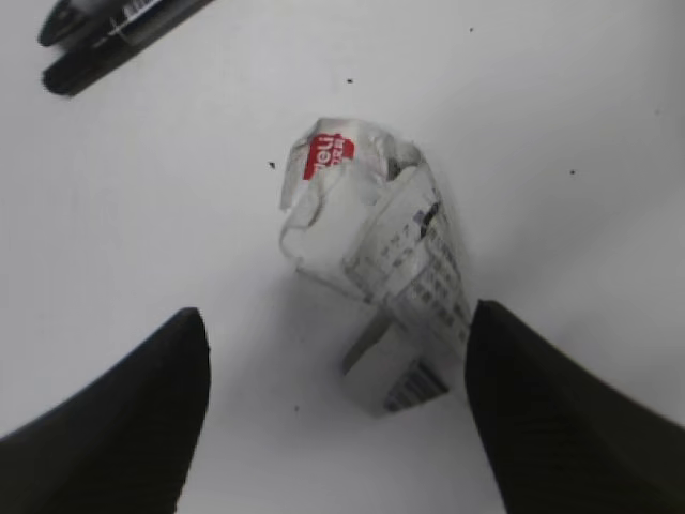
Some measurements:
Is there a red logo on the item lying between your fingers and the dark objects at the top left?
Yes, there is.
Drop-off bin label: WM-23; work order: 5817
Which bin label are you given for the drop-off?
The drop-off bin label is WM-23.
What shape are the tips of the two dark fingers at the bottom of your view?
Rounded
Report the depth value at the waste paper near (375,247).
Approximately 6.3 inches.
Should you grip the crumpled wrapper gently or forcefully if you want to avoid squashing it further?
Gently
